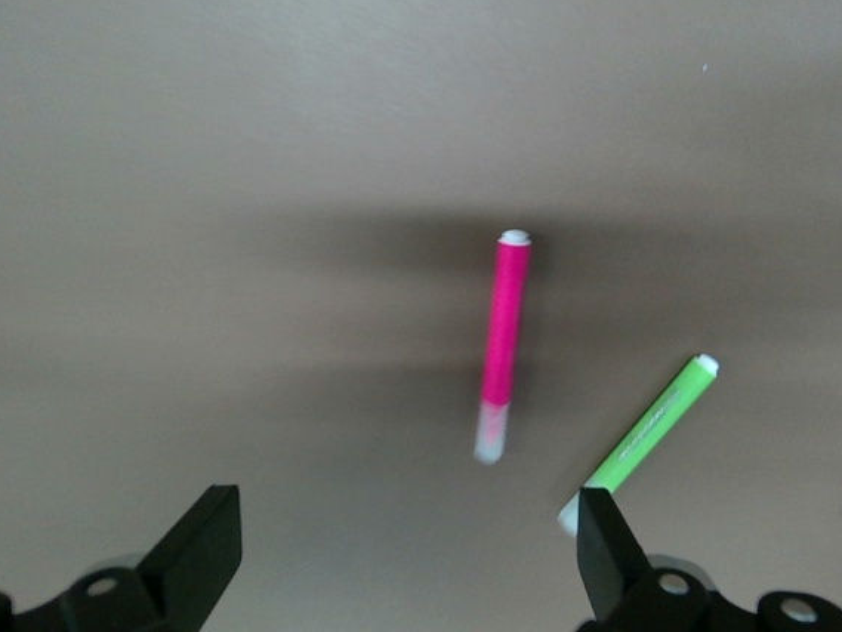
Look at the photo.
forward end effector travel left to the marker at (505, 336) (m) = 0.144
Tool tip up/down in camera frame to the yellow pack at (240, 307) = not in this picture
